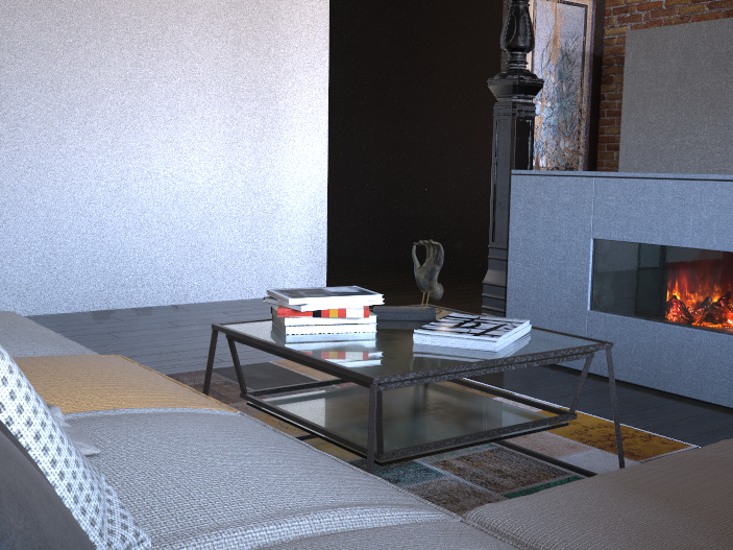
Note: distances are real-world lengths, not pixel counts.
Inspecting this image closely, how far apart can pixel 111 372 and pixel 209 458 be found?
73cm

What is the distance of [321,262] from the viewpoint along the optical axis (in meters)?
6.12

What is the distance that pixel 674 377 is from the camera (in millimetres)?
3459

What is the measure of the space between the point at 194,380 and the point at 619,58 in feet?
16.6

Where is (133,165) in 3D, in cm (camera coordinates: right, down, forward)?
(-132, -62, 533)

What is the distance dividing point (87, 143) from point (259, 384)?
7.48ft

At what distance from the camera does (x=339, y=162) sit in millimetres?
8675

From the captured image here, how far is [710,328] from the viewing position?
3342mm

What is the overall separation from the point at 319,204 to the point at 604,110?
278 cm

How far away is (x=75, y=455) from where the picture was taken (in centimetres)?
94

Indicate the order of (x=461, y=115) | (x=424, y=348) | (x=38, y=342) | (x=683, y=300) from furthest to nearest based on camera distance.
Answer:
(x=461, y=115) → (x=683, y=300) → (x=38, y=342) → (x=424, y=348)

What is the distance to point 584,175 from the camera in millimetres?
3788

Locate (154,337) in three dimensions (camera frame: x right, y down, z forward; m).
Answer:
(-1.02, 0.30, 4.50)

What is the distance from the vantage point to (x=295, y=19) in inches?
229

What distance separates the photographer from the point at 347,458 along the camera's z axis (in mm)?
2656

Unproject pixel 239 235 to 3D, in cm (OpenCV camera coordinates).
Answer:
(-79, -24, 575)

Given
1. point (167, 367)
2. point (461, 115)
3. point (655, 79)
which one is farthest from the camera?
point (461, 115)

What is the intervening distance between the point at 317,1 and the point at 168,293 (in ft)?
6.77

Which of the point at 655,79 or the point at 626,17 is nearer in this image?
the point at 655,79

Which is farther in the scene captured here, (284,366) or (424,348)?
(284,366)

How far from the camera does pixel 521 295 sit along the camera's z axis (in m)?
4.11

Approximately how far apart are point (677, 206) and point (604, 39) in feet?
14.5

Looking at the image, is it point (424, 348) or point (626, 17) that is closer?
point (424, 348)
